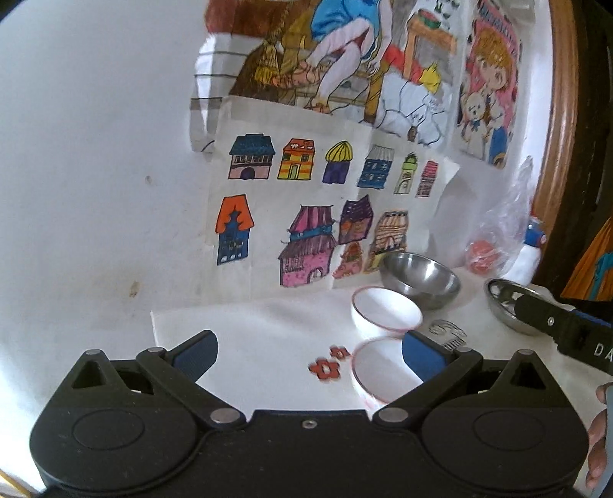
Q: Say which is nearer to the lens: point (130,137) or point (504,165).
A: Point (130,137)
Q: Estimate the extra distance from the camera to point (481,165) compared with point (378,335).
A: 184 mm
Q: distance from point (86,213) to point (274,342)?
A: 242 mm
